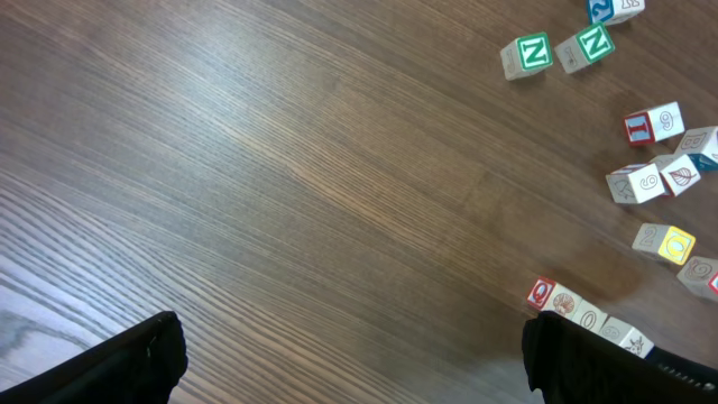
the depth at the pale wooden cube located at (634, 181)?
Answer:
Approx. 13.1 in.
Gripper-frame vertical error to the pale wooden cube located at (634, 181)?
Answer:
2.2 in down.
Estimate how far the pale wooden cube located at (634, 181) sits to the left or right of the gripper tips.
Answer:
10.0 in to the right.
